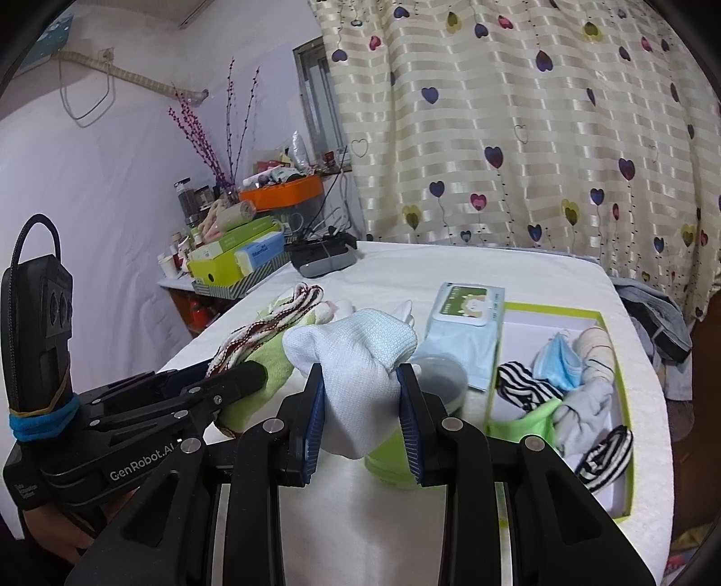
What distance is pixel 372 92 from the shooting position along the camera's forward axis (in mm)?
585

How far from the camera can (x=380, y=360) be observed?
0.108 meters

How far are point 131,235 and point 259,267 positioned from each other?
0.747 metres

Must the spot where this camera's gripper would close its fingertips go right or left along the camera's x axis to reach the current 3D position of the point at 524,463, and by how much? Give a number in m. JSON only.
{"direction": "right", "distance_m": 0.044}

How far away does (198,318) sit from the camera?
110.2 cm

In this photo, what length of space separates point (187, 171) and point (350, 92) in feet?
2.835

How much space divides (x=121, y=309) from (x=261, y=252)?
790mm

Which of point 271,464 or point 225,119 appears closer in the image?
point 271,464

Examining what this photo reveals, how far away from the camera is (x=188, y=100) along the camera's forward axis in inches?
33.88

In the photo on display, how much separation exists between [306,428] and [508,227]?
2.677ft

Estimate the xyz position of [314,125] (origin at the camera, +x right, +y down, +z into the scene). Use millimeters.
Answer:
(-163, -649, 861)

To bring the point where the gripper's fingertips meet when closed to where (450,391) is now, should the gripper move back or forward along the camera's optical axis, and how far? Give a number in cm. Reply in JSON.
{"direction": "forward", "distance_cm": 9.1}

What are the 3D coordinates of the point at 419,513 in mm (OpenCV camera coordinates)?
(50, 175, 177)

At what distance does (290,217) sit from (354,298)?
0.551 m

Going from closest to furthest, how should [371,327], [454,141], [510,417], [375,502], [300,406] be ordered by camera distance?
[300,406]
[371,327]
[375,502]
[510,417]
[454,141]

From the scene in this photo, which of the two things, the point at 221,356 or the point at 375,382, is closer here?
the point at 375,382

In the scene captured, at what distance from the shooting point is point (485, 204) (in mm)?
688

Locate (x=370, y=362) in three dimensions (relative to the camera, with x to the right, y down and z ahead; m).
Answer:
(0.004, 0.023, 0.103)

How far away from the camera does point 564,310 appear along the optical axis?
11.88 inches

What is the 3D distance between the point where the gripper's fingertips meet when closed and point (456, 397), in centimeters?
12.4

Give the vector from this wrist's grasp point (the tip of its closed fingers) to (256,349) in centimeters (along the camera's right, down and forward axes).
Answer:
(-6.3, -0.8, 2.9)

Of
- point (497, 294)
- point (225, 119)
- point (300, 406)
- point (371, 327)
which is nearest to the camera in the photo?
point (300, 406)

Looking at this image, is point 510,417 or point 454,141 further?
point 454,141

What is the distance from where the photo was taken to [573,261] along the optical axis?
452mm

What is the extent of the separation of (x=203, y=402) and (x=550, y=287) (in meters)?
0.508

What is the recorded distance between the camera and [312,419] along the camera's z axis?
8.3cm

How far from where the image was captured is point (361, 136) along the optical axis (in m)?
0.644
